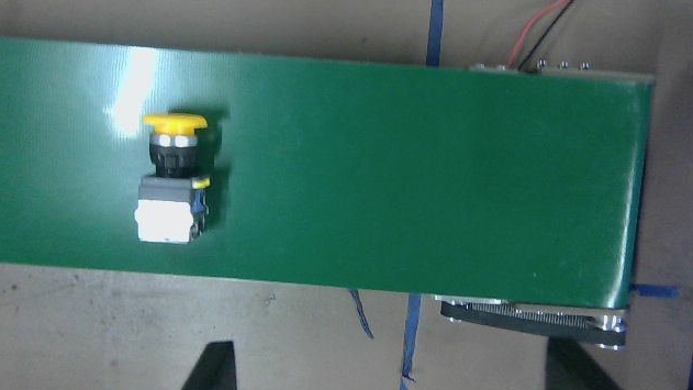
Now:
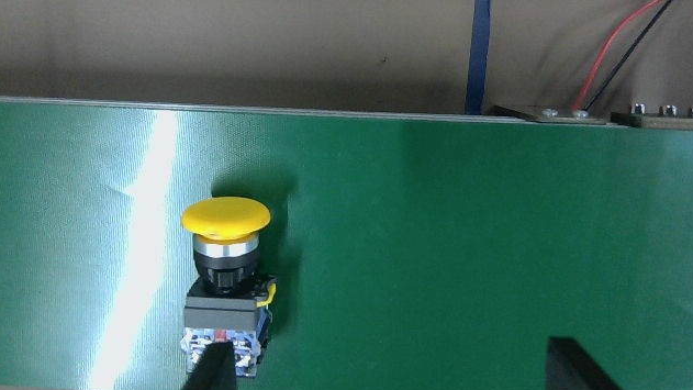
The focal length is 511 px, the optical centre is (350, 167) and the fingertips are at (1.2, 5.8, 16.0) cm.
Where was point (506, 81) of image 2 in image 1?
[455, 58]
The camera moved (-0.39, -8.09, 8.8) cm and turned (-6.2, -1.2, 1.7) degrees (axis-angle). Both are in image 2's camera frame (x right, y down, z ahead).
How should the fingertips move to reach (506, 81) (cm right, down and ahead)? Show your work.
In image 1: (455, 58)
Lens distortion: small
With the camera's turn undone = (455, 58) rotated by (6.2, 1.2, -1.7) degrees = (465, -5)
Parallax in y = -5 - 81 = -86 px
Pixels from centre = -5 - 167 = -172 px
Depth = (focal length · move down - pixels from centre · move ahead) / parallax = (511 · (-8.09) - (-172) · 8.8) / (-86) = (-4133.99 - (-1513.6)) / (-86) = -2620.39 / (-86) = 30.5 cm
Right of the camera = (x - centre x) · depth / focal length = (506 - 350) · 30.5 / 511 = 9.3 cm
Down from the camera = (y - centre y) · depth / focal length = (81 - 167) · 30.5 / 511 = -5.1 cm
Offset = (right, down, depth) - fingertips = (9.3, -5.1, 30.5) - (1.2, 5.8, 16.0) = (8.1, -10.9, 14.5) cm
Between the fingers? no
